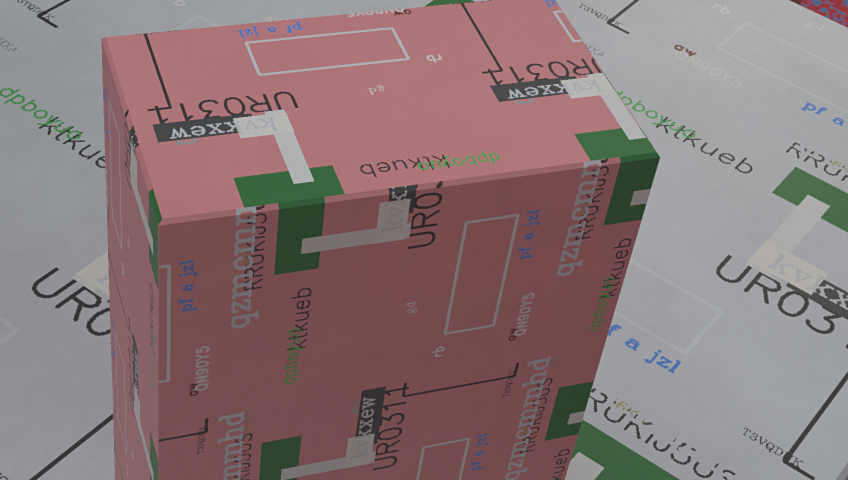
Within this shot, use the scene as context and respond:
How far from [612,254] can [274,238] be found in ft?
0.250

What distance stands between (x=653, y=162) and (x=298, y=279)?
74 millimetres

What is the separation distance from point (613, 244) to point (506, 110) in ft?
0.120

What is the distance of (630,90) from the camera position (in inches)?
23.74

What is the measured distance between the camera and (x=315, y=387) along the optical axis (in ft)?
1.025

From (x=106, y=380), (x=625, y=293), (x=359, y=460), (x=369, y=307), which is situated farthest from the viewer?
(x=625, y=293)

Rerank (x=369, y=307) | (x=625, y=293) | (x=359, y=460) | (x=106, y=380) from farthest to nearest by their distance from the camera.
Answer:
1. (x=625, y=293)
2. (x=106, y=380)
3. (x=359, y=460)
4. (x=369, y=307)

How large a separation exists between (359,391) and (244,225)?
0.059m

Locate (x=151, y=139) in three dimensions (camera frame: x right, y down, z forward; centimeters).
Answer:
(-5.1, -1.9, 28.2)

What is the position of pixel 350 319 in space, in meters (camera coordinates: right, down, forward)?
(-0.015, 0.016, 0.301)

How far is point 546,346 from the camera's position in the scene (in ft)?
1.079

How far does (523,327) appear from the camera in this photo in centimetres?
32.2

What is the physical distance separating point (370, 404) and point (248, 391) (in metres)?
0.030

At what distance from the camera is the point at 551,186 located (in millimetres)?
294

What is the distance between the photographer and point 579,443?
46.5 centimetres

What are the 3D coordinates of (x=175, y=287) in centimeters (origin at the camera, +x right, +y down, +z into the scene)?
(-4.6, 0.9, 27.9)

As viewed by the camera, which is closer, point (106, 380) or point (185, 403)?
point (185, 403)

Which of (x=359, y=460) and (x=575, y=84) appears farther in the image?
(x=359, y=460)

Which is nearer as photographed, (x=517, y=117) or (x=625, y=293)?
(x=517, y=117)

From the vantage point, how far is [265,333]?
29.6 cm

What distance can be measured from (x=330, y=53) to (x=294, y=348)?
61 mm

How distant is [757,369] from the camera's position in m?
0.498

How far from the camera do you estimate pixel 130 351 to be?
33.1 cm
